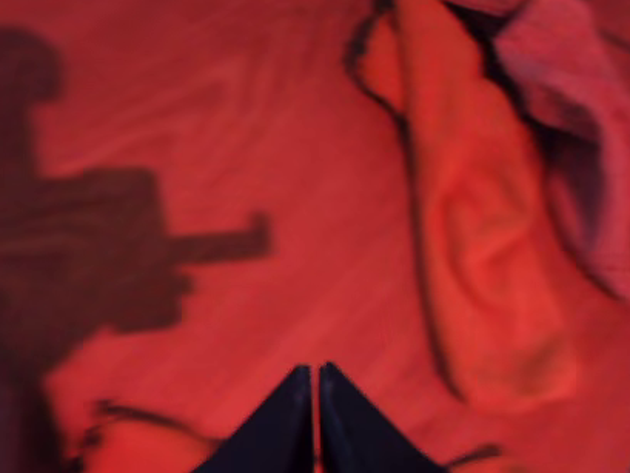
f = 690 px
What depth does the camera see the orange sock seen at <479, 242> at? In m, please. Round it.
Approximately 0.34 m.

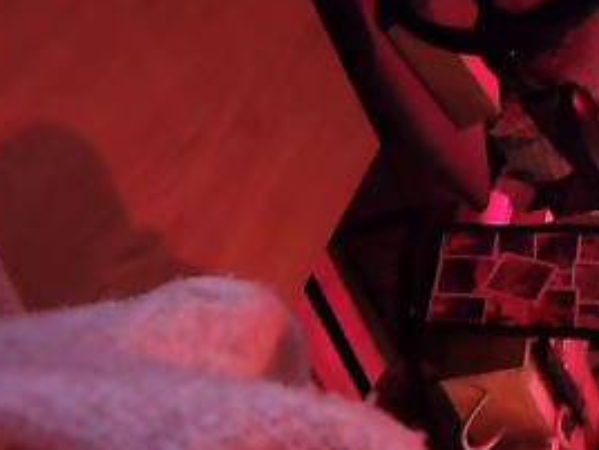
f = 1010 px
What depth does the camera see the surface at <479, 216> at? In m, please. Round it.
Approximately 1.38 m.

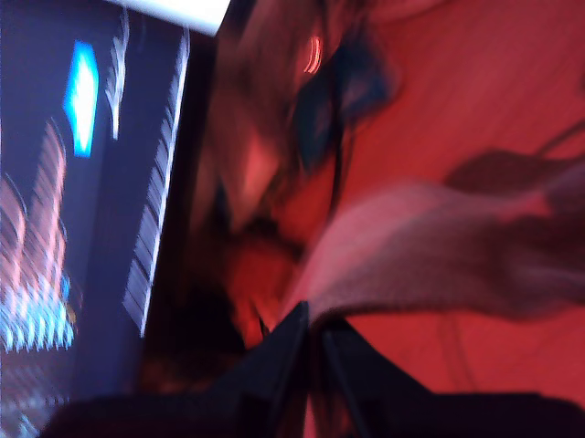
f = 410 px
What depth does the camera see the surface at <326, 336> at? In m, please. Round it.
Approximately 0.11 m.

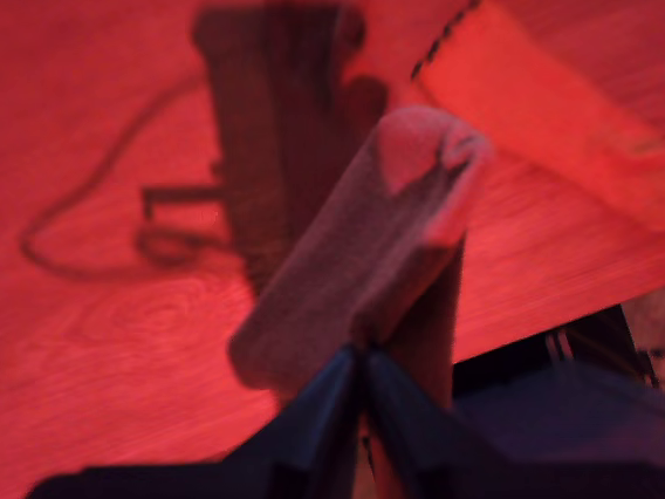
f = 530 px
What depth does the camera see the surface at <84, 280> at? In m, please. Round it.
Approximately 0.32 m.

